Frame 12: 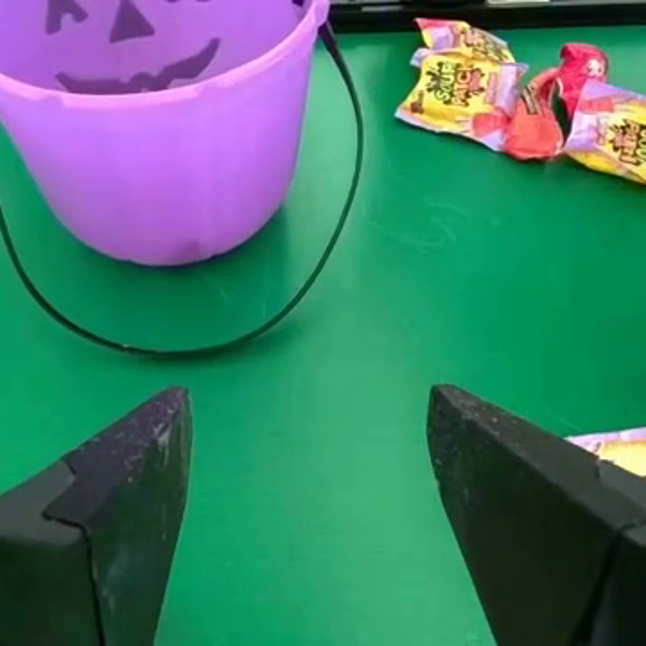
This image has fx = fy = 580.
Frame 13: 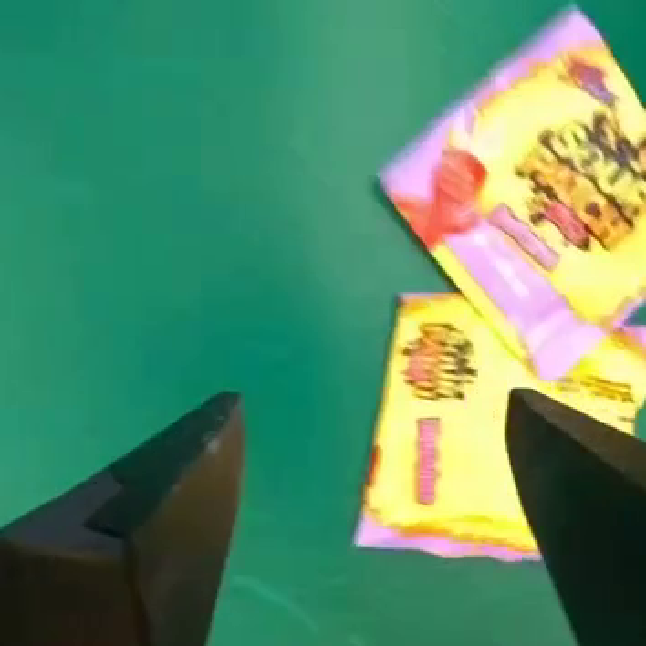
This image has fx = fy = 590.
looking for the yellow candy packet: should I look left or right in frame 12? Right.
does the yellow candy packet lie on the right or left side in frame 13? Right.
